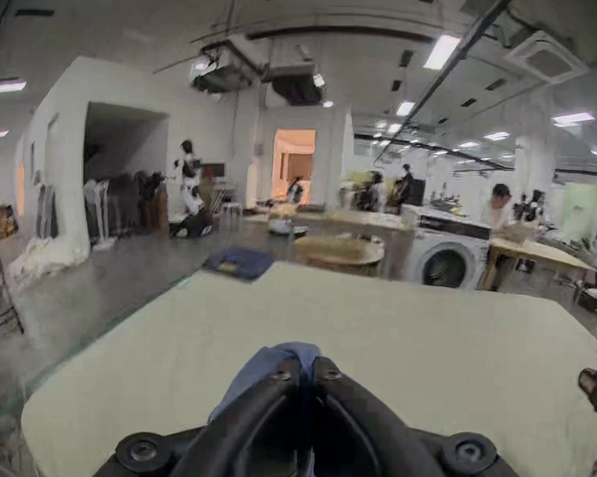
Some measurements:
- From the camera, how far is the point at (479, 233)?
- Around 1.21 metres
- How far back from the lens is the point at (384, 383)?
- Around 0.41 metres
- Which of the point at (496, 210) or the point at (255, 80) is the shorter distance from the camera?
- The point at (496, 210)
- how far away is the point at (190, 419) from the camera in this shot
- Around 0.29 metres
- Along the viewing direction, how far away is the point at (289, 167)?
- Around 6.58 metres
